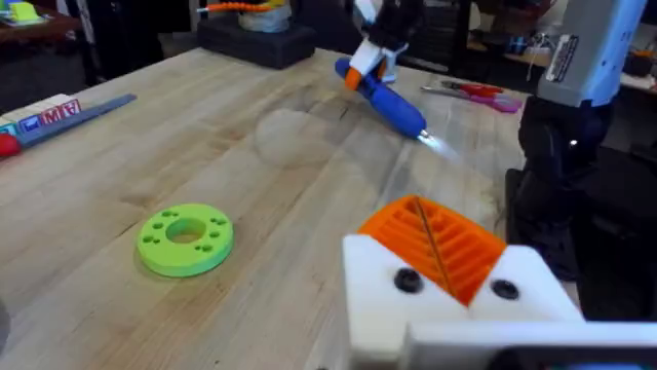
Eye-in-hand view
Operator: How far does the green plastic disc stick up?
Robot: 0.021 m
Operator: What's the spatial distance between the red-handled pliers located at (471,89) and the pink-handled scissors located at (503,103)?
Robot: 0.073 m
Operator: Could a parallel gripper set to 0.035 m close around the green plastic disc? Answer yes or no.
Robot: No
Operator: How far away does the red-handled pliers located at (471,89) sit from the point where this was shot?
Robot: 0.804 m
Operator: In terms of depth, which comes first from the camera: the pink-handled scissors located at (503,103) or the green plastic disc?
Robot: The green plastic disc
